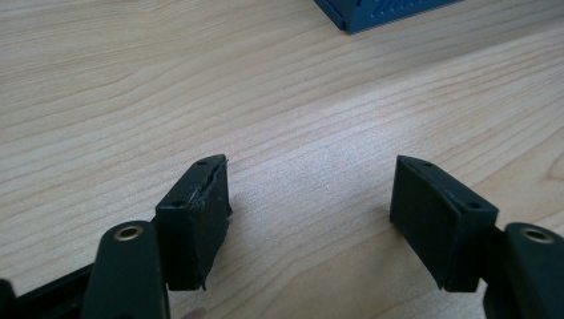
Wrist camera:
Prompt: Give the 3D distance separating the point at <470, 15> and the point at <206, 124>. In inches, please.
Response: Straight line: 6.4 inches.

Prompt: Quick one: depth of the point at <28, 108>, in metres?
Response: Depth: 0.133 metres.

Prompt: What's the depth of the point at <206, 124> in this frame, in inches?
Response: Approximately 5.0 inches.

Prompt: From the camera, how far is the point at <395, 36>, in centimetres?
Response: 15.7 centimetres.

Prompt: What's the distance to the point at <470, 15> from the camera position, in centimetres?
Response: Estimated at 16.7 centimetres.

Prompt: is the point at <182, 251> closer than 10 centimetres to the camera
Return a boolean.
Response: True

